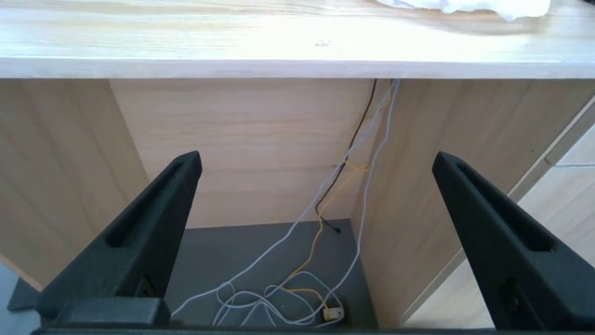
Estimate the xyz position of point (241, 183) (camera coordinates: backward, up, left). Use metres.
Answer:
(-1.069, -0.025, 0.192)

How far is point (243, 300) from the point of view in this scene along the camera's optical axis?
3.464 feet

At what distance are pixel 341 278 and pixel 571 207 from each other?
2.474ft

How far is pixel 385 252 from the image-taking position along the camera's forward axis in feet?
3.116

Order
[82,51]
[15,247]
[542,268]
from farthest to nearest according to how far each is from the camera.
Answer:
1. [15,247]
2. [82,51]
3. [542,268]

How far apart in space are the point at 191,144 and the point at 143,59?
697 millimetres

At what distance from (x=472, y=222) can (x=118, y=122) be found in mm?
892

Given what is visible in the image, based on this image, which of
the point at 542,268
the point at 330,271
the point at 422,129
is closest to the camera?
the point at 542,268

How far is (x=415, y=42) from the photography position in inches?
11.67

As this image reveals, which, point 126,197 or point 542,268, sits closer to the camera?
point 542,268

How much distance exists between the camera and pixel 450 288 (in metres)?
0.704

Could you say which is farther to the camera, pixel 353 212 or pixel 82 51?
pixel 353 212

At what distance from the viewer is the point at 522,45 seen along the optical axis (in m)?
0.310

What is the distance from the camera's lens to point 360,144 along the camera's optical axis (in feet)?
3.232

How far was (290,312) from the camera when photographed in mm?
1039

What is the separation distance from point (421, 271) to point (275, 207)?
590 millimetres

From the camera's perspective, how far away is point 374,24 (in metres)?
0.318

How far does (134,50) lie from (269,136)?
0.670m

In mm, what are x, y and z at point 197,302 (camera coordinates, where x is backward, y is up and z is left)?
(-1039, -427, 335)

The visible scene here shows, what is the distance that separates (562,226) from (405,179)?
329 mm

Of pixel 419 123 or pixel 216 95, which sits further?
pixel 216 95

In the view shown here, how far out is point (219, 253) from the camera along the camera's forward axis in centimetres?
115.4

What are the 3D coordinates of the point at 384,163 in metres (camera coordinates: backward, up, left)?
(-0.917, 0.040, -0.265)
